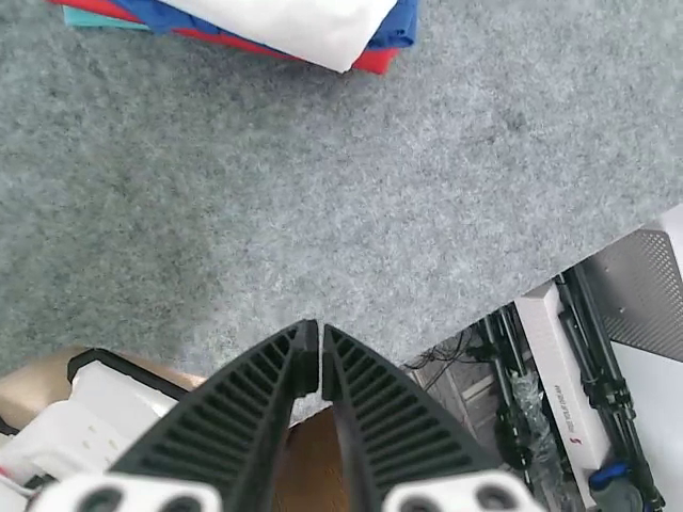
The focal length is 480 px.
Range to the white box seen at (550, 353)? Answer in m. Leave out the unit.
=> 1.093
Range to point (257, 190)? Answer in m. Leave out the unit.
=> 0.243
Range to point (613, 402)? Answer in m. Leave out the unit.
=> 1.095
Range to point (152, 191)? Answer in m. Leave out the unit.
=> 0.228
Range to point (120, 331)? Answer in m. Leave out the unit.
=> 0.229
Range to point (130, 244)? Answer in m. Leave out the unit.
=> 0.228
